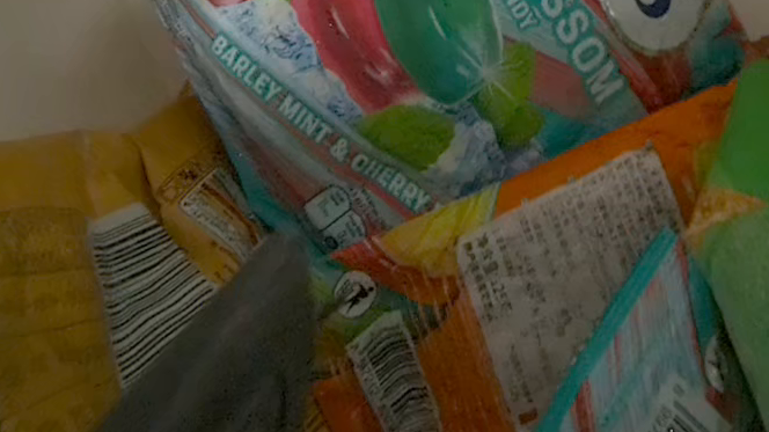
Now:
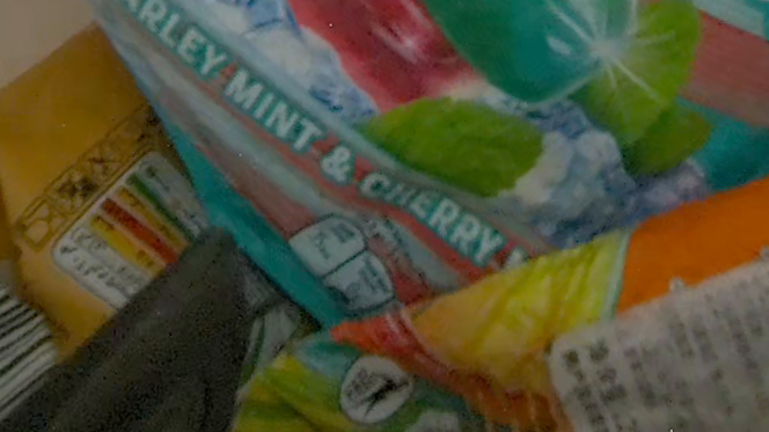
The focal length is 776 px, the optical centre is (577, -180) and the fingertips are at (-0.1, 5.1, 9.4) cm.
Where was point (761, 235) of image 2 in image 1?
[568, 173]
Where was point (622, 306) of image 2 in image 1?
[496, 215]
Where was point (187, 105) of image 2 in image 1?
[252, 124]
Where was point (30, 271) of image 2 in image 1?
[167, 214]
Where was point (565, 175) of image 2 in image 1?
[465, 150]
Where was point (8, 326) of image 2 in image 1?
[158, 240]
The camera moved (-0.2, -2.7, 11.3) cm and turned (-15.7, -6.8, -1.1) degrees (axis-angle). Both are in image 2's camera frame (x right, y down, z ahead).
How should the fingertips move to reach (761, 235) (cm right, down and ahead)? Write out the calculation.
Match in image 1: (568, 173)
Lens distortion: small
Corrected for the turn = (568, 173) rotated by (15.7, 6.8, 1.1) degrees = (654, -59)
Parallax in y = -59 - 235 = -294 px
Pixels from centre = -59 - (-180) = 121 px
Depth = (focal length * move down - pixels from centre * move ahead) / parallax = (776 * (-2.7) - 121 * 11.3) / (-294) = (-2095.2 - 1367.3) / (-294) = -3462.5 / (-294) = 11.8 cm
Right of the camera ≈ 2.8 cm
Down from the camera ≈ 5.9 cm
Offset = (right, down, depth) - fingertips = (2.8, 5.9, 11.8) - (-0.1, 5.1, 9.4) = (2.9, 0.8, 2.4) cm
Between the fingers? no
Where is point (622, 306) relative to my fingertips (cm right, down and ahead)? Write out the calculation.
Match in image 1: (496, 215)
Lens distortion: small
Corrected for the turn = (496, 215) rotated by (15.7, 6.8, 1.1) degrees = (587, -27)
Parallax in y = -27 - 306 = -333 px
Pixels from centre = -27 - (-180) = 153 px
Depth = (focal length * move down - pixels from centre * move ahead) / parallax = (776 * (-2.7) - 153 * 11.3) / (-333) = (-2095.2 - 1728.9) / (-333) = -3824.1 / (-333) = 11.5 cm
Right of the camera ≈ 0.7 cm
Down from the camera ≈ 6.7 cm
Offset = (right, down, depth) - fingertips = (0.7, 6.7, 11.5) - (-0.1, 5.1, 9.4) = (0.8, 1.6, 2.1) cm
Between the fingers? no
